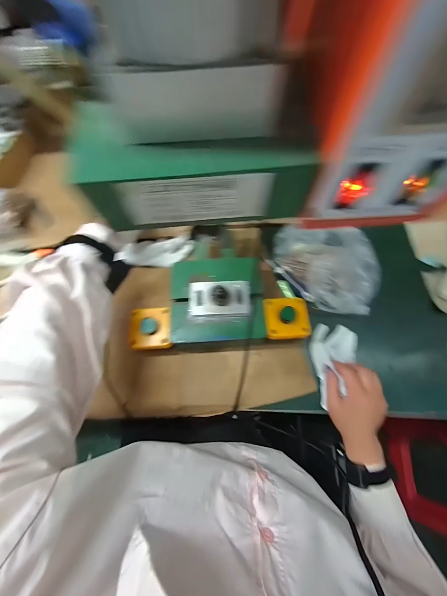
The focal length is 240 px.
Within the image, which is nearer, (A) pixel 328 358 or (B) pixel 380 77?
(B) pixel 380 77

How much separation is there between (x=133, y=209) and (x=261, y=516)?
1.014 feet

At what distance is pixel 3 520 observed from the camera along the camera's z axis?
0.154 metres

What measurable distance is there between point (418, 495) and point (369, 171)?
3.711ft

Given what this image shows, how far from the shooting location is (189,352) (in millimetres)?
446

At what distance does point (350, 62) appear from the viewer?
8.6cm

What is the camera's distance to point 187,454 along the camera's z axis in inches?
11.40

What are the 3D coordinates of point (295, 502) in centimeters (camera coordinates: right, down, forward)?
(8.0, 22.7, 26.4)

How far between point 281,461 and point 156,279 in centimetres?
40.2

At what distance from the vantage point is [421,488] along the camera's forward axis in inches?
30.75

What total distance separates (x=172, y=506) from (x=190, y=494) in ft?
0.072

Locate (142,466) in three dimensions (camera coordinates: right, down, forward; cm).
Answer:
(-8.2, 17.1, 24.1)

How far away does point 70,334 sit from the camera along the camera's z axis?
0.287 meters

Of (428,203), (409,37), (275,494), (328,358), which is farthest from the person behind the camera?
(328,358)

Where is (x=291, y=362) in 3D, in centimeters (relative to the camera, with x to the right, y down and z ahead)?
(12.3, 11.7, 43.1)

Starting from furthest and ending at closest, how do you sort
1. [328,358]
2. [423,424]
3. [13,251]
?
[423,424] > [13,251] > [328,358]

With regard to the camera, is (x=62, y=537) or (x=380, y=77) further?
(x=62, y=537)

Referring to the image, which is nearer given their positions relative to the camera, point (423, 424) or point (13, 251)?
point (13, 251)

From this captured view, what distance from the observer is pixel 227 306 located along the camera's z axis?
412 millimetres

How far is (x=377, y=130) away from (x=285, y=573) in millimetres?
317

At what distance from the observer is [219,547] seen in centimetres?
21.0

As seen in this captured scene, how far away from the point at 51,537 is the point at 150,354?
283 millimetres

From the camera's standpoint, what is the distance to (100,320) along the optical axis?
1.028ft
